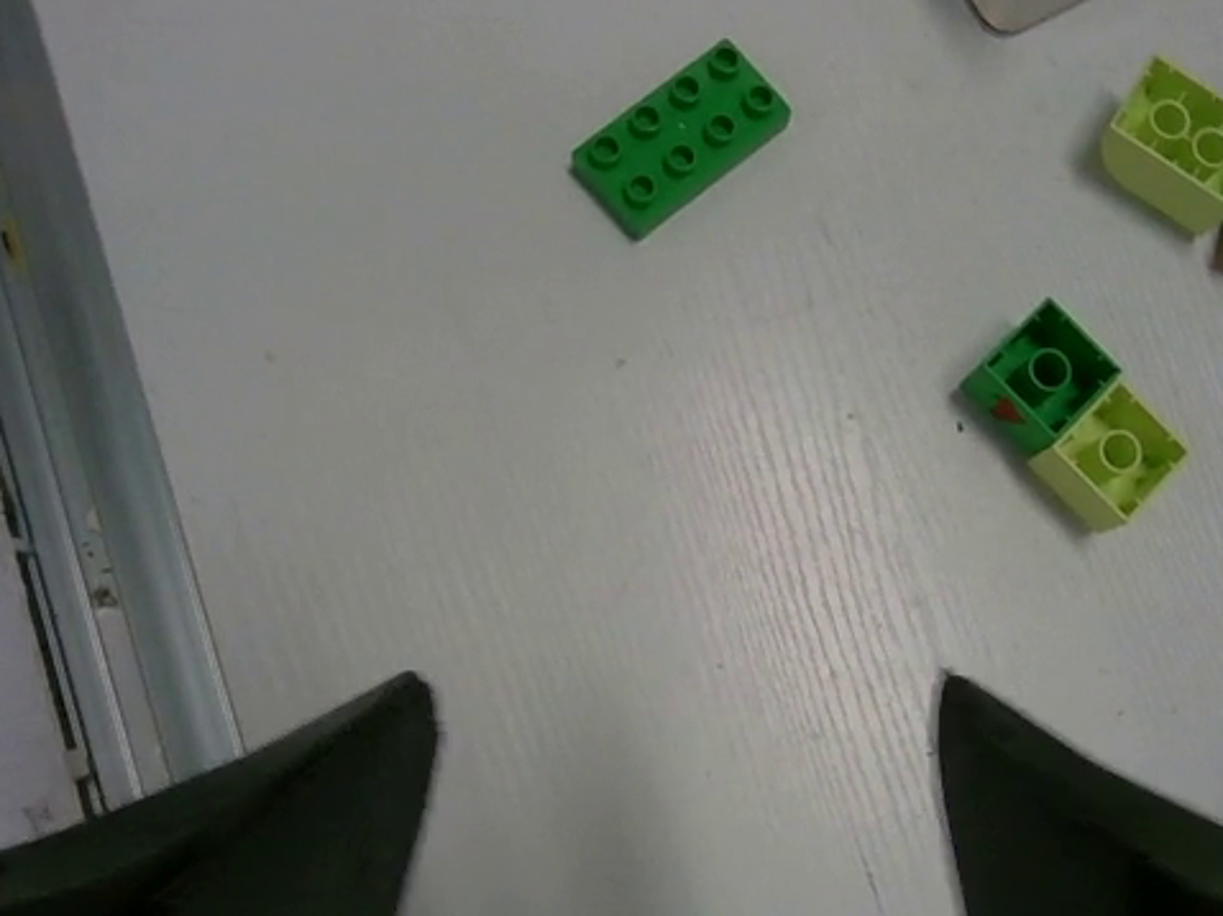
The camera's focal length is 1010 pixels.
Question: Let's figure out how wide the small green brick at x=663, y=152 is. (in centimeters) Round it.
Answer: Approximately 3 centimeters.

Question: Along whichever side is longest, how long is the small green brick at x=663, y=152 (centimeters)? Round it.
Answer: Approximately 6 centimeters.

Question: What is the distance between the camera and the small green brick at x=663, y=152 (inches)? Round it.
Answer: Approximately 12 inches.

